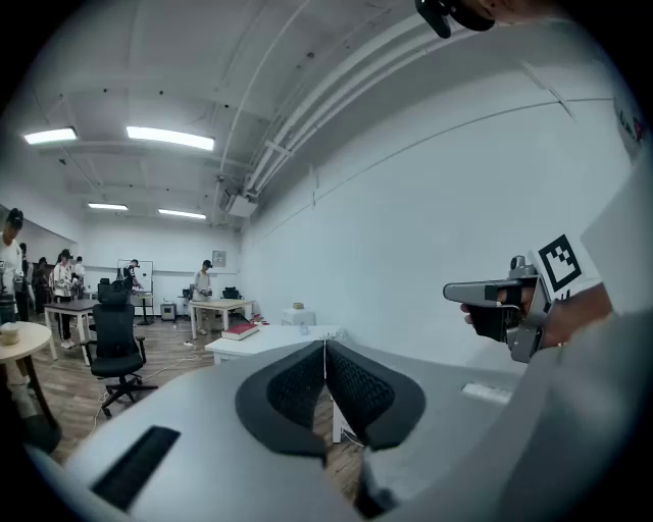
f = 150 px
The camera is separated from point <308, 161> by 2.14 m.
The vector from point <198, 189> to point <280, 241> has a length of 3.02 m.
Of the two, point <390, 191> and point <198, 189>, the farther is point <198, 189>.
